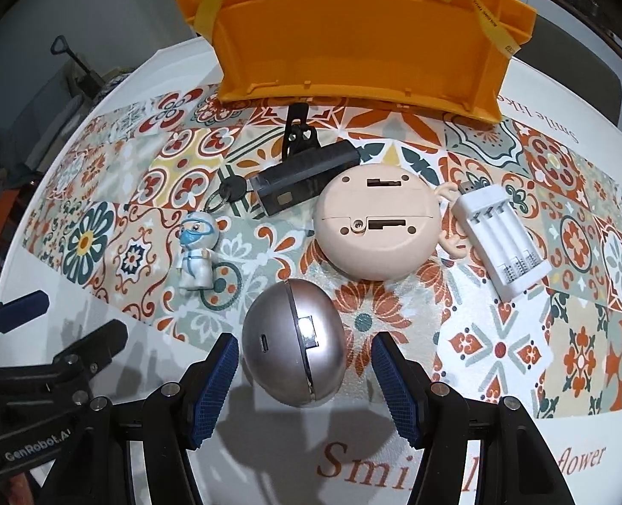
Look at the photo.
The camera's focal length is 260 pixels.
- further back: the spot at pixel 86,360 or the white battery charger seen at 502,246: the white battery charger seen at 502,246
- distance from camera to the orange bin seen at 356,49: 173 millimetres
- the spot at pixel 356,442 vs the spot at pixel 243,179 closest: the spot at pixel 356,442
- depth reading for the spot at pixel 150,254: 181 millimetres
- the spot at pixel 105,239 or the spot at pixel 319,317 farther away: the spot at pixel 105,239
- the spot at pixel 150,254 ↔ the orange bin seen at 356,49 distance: 240 millimetres
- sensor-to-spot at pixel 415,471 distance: 102 millimetres
